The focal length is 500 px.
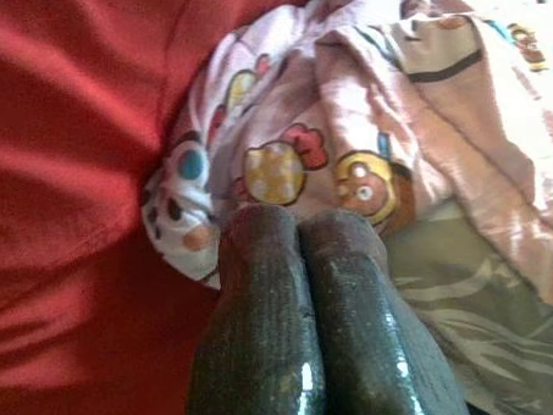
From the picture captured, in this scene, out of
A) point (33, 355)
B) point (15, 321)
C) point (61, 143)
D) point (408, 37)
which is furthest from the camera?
point (408, 37)

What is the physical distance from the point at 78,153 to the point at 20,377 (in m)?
0.224

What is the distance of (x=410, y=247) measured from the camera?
522 mm

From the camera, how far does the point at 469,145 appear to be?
0.518m

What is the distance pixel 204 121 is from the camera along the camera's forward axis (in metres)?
0.495

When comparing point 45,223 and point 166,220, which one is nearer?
point 45,223

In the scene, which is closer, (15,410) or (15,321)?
(15,321)

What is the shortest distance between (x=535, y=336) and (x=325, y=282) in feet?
1.757

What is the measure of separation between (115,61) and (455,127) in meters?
0.359

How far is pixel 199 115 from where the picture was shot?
0.496 meters

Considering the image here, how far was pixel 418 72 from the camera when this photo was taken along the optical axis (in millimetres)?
543

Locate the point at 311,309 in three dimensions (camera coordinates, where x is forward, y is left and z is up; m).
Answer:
(0.066, -0.005, -0.013)

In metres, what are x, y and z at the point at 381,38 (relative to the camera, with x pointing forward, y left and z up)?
(0.553, -0.116, 0.189)

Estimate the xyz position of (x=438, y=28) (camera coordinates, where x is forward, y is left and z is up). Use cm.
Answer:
(54.0, -17.6, 19.5)

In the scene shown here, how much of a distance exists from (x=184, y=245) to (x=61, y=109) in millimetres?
216

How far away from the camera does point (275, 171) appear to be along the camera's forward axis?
494 mm

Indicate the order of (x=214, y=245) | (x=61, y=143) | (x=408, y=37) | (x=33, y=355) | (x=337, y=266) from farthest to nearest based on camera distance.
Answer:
(x=408, y=37), (x=214, y=245), (x=33, y=355), (x=61, y=143), (x=337, y=266)

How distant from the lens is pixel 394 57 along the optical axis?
1.802ft

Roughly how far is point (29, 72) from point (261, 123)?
297 millimetres

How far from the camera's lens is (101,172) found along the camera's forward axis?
0.395 m

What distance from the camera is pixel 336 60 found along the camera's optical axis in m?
0.538

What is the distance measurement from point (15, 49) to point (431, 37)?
17.31 inches
